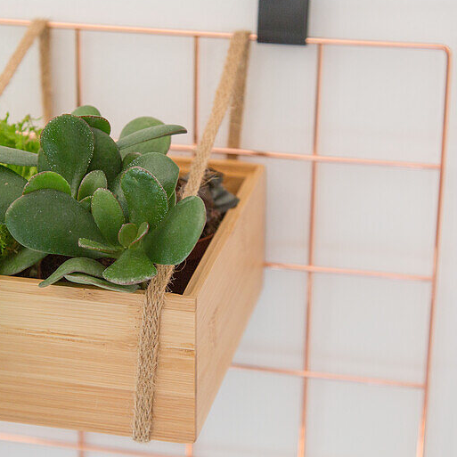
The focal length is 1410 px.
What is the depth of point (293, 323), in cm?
102.0
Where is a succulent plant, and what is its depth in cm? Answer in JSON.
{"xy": [88, 199], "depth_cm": 77.9}
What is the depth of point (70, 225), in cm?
76.0
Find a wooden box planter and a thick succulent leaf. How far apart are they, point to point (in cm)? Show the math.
Wooden box planter: at (102, 336), depth ≈ 78.6 cm
Thick succulent leaf: at (51, 223), depth ≈ 75.3 cm
Offset in the image plane ≈ 6.8 cm
Depth offset = 78.6 - 75.3 = 3.3 cm
Total distance = sqrt(offset in the image plane^2 + depth offset^2) = sqrt(6.8^2 + 3.3^2) = 7.6 cm
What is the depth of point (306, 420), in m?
1.03
